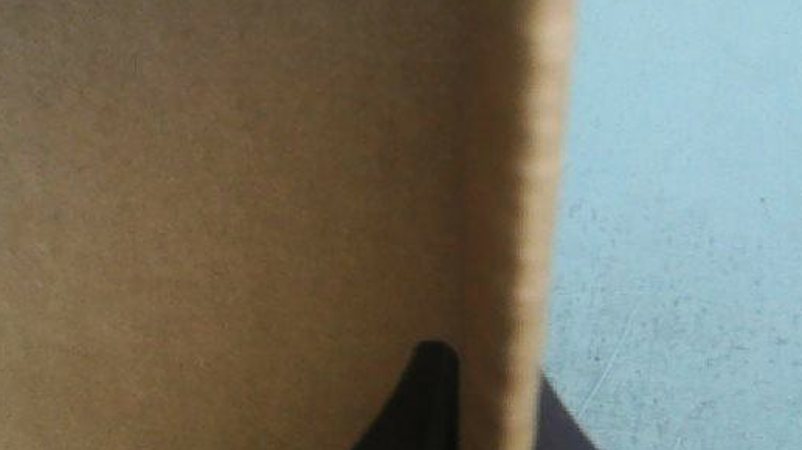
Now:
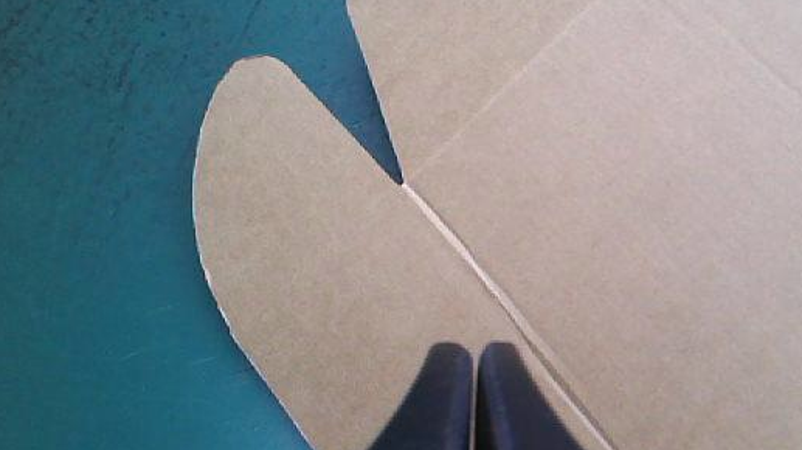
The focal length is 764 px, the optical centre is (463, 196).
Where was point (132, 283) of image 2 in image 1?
out of view
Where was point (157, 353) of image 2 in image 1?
out of view
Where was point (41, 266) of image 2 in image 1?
out of view
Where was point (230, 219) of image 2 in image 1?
out of view
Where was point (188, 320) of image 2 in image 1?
out of view
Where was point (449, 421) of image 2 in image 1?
on the gripper
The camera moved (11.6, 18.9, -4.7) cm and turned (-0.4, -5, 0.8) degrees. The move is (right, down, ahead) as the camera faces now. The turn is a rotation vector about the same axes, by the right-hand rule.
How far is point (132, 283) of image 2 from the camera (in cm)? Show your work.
In image 1: out of view, so can't triangulate
Depth ≈ 35.0 cm
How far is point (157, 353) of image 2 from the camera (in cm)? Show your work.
In image 1: out of view, so can't triangulate
Depth ≈ 33.9 cm
